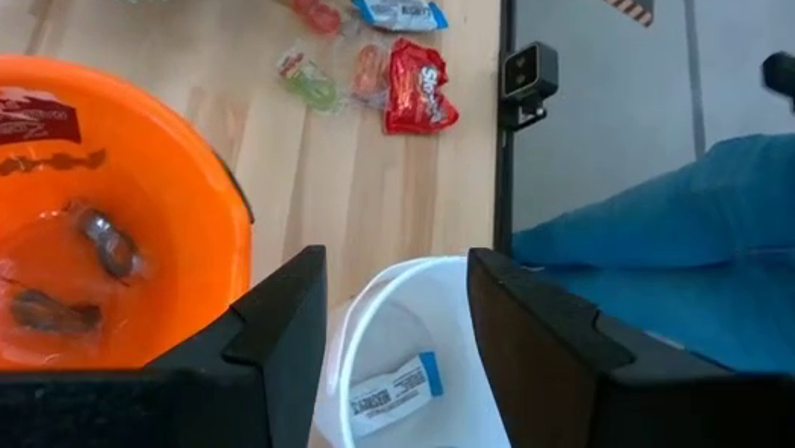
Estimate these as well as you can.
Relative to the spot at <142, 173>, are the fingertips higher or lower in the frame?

Lower

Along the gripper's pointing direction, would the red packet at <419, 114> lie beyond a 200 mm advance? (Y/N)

Y

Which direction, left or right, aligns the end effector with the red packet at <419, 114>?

Right

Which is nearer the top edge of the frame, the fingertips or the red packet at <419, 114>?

The red packet at <419, 114>

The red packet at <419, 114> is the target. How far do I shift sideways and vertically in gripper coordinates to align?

Right by 43 mm and down by 33 mm

